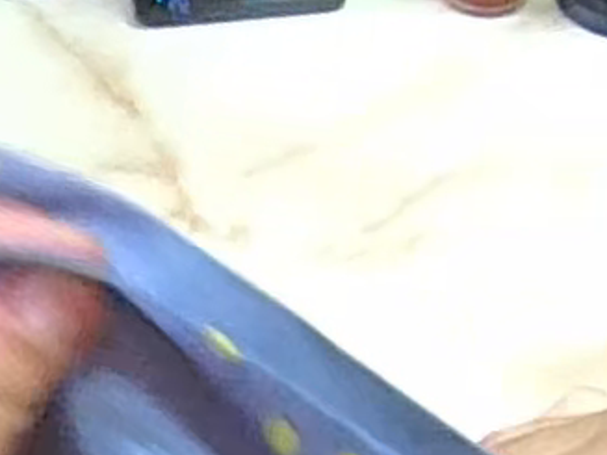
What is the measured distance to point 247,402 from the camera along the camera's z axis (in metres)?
0.242

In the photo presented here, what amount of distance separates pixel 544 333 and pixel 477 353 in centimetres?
4.2

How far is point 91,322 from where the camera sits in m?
0.237

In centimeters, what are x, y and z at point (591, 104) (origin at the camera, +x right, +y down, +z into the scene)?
(19.8, -8.5, 87.4)

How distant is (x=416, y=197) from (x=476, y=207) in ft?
0.129

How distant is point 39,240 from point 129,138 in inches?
24.91

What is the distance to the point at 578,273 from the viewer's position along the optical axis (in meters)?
0.784

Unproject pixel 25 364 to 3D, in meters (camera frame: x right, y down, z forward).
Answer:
(-0.052, 0.026, 0.232)

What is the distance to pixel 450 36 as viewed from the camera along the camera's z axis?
0.946 metres

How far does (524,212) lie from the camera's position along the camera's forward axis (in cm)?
81.6

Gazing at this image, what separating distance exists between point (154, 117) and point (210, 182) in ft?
0.251

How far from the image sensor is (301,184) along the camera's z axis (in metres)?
0.837

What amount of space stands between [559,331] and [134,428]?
0.557 m

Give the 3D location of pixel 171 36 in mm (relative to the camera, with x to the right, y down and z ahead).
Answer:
(-101, -145, 943)

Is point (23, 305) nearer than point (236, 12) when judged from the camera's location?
Yes

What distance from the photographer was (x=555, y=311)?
2.538ft

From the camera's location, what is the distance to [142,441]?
0.805 ft

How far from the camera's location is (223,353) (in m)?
0.235

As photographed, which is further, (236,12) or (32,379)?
(236,12)

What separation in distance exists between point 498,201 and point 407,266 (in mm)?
78
